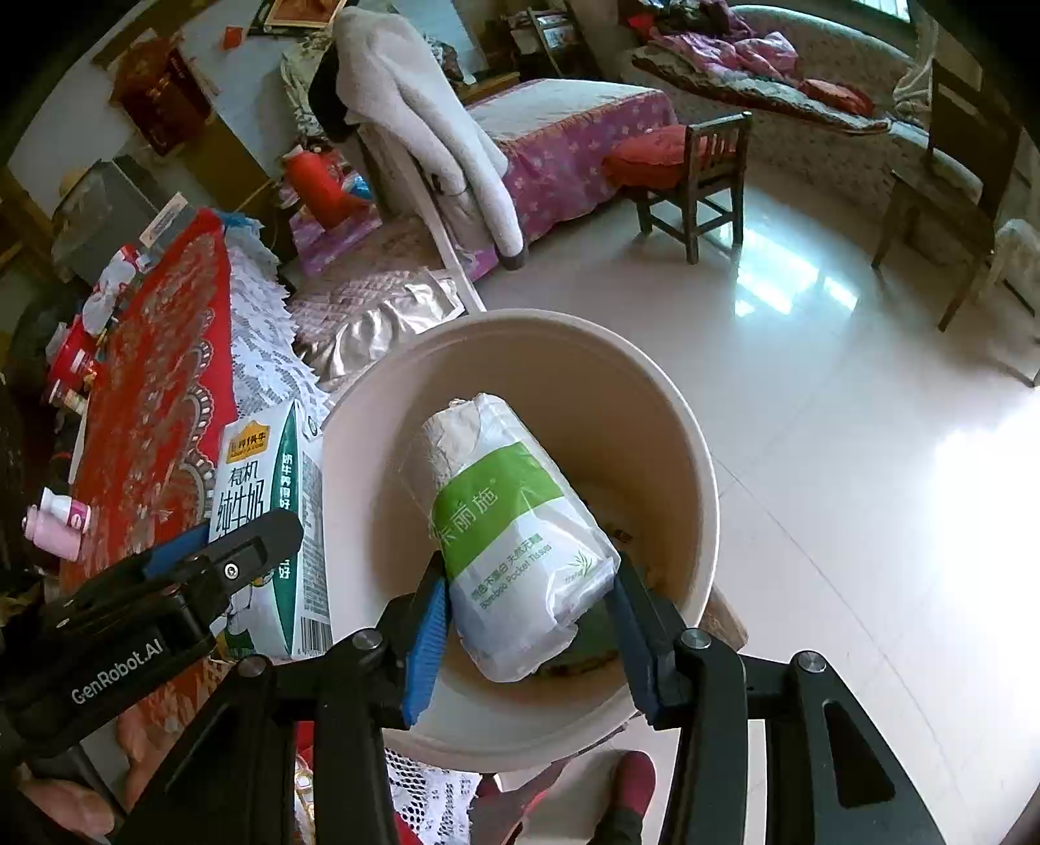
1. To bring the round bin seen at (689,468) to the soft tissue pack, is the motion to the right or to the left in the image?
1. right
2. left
2. left
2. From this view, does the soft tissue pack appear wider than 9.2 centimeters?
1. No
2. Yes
1. No
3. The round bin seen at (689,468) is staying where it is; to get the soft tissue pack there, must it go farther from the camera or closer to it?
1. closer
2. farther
2. farther
